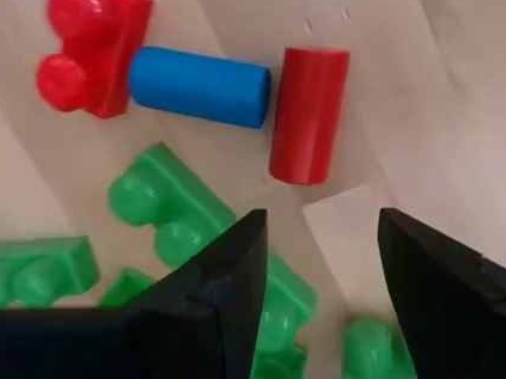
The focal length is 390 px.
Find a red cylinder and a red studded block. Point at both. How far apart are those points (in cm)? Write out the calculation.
Red cylinder: pixel (309, 115), depth: about 16.7 cm
Red studded block: pixel (86, 46), depth: about 17.2 cm
Offset in the image plane: about 10.3 cm
Depth offset = 17.2 - 16.7 = 0.5 cm
Straight-line distance = sqrt(offset in the image plane^2 + depth offset^2) = sqrt(10.3^2 + 0.5^2) = 10.3 cm
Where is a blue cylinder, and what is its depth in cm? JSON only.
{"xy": [199, 85], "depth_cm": 17.1}
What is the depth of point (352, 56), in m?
0.181
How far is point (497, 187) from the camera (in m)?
0.186
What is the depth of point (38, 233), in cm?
25.3
